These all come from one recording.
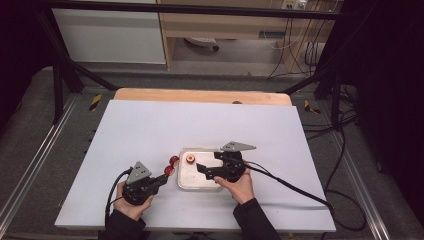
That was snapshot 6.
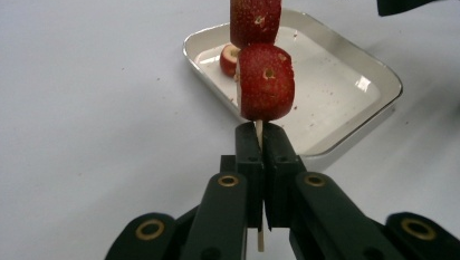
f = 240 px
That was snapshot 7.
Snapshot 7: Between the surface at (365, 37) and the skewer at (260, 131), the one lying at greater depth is the surface at (365, 37).
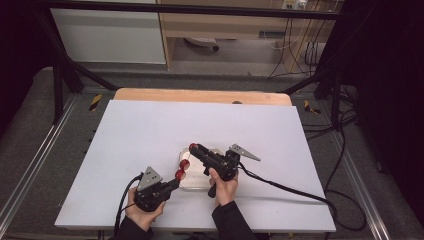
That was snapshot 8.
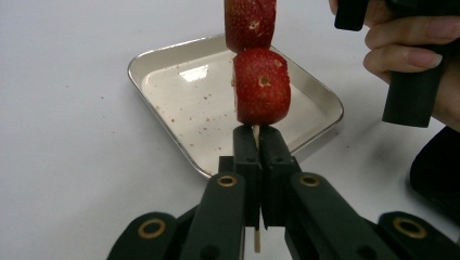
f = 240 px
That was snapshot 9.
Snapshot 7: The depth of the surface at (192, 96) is 193 mm.
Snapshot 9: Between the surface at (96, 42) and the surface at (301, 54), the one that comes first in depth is the surface at (96, 42).
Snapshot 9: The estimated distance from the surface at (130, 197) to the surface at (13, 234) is 58 mm.
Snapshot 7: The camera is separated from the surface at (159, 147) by 162 mm.
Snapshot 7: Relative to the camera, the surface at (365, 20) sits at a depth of 308 mm.
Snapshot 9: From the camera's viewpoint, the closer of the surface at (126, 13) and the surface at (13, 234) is the surface at (13, 234).
